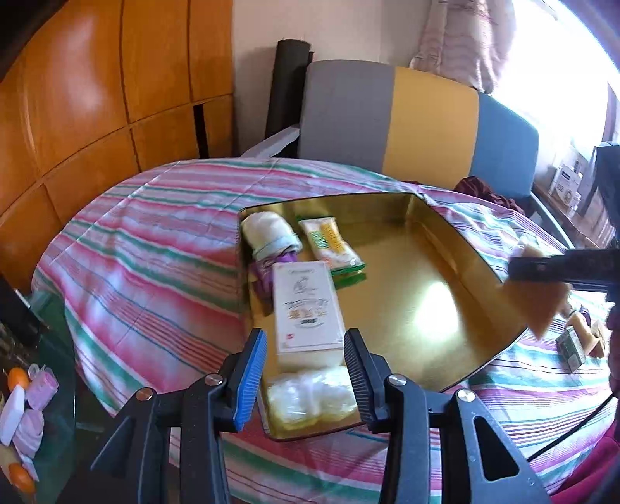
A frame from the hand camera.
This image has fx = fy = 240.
Query: Report the point-to-point distance between pixel <231, 132> and the chair seen at <426, 127>. Reply in plain English.
Result: The estimated distance from the chair seen at <426, 127> to pixel <231, 132> is 103.7 centimeters.
Query: What distance separates pixel <189, 194> from the camera? Reply in plain English.
Result: Pixel <189, 194> lies at roughly 44.2 centimeters from the camera.
Query: Which has the lower depth value, the striped cloth seen at <155, 232> or the chair seen at <426, 127>? Reply in plain English.
Result: Comparing the striped cloth seen at <155, 232> and the chair seen at <426, 127>, the smaller distance from the camera belongs to the striped cloth.
Query: What's the spatial distance between the striped cloth seen at <155, 232> and pixel <189, 194>? Reply in plain English.
Result: The direct distance between the striped cloth seen at <155, 232> and pixel <189, 194> works out to 13.3 centimeters.
Query: distance pixel <339, 287> and pixel <341, 192>
Reply in plain English.
Result: The vector from pixel <339, 287> to pixel <341, 192> has a length of 23.7 centimeters.
